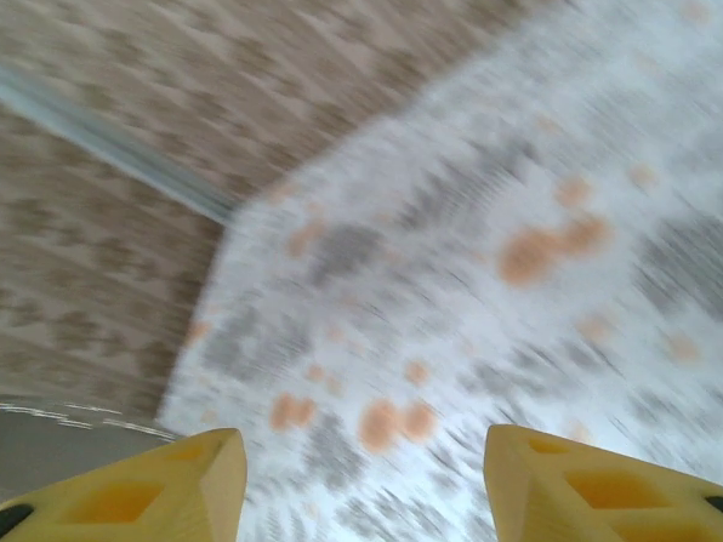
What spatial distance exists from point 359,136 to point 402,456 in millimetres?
439

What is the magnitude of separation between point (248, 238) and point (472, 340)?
0.54 metres

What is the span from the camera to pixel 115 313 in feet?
2.63

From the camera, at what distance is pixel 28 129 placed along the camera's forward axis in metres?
0.77

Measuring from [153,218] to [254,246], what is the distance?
0.26 metres

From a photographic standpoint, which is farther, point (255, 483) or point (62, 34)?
point (62, 34)

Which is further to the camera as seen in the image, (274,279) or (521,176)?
(274,279)

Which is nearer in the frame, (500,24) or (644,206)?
(644,206)

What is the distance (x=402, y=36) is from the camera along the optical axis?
22.00 inches

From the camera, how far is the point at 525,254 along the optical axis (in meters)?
0.34

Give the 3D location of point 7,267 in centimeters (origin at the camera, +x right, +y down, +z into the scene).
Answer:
(-54.1, -0.5, 71.3)

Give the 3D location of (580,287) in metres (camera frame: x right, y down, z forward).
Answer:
(0.138, 0.011, 0.298)

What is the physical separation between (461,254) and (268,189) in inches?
20.23

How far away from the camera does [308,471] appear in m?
0.41

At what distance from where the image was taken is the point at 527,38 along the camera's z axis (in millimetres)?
459

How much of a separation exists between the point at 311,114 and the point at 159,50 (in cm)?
22.7

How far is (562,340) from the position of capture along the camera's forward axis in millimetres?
291

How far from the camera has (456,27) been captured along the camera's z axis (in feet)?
1.75

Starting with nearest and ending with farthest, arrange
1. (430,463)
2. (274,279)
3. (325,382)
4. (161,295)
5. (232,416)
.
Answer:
(430,463)
(325,382)
(232,416)
(274,279)
(161,295)

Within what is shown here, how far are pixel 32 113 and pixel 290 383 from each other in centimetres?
66.5

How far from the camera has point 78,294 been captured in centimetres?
76.9

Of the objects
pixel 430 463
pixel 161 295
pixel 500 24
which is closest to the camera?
pixel 430 463

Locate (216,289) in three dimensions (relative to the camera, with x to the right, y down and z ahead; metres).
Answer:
(-0.245, 0.031, 0.799)
